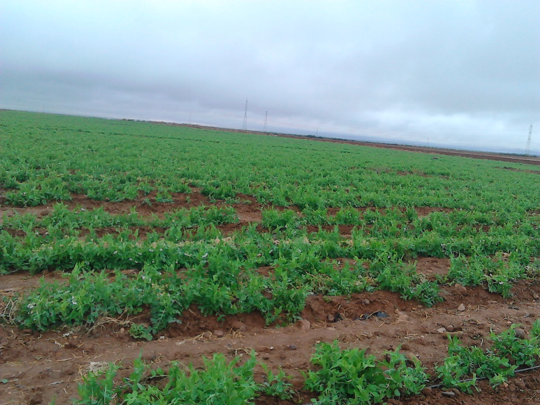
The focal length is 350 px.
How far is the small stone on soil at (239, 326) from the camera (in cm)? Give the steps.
Opposite edges: (231, 326), (246, 326)
Actual size ~ 15.6 cm
Apparent size = 246 - 231 = 15 px
Distance = focal length * actual size / apparent size = 350 * 15.6 / 15 = 364.0 cm
